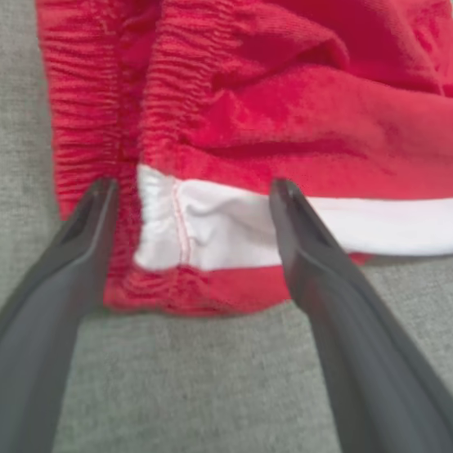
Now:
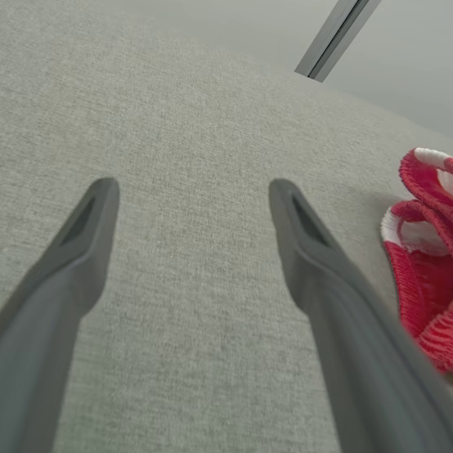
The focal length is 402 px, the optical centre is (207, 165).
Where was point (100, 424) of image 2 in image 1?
out of view
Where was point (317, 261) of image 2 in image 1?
on the gripper
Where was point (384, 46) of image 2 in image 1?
out of view
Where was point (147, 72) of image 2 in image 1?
out of view
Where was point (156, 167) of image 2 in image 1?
out of view
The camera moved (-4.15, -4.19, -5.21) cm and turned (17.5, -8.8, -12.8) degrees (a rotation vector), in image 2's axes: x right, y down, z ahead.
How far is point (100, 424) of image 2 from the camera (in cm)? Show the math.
Match in image 1: out of view, so can't triangulate
Depth by eye ≈ 12.6 cm
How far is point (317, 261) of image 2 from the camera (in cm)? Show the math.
Match in image 1: it moves with the camera, so can't triangulate
Depth by eye ≈ 7.8 cm
